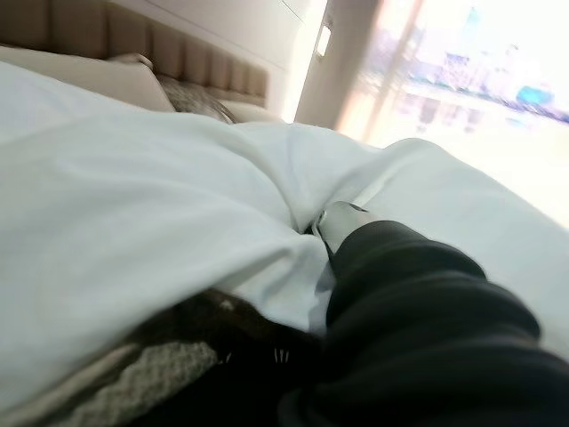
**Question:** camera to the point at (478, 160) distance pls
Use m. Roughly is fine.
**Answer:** 2.4

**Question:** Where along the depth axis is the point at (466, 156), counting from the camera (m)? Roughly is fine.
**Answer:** 2.4

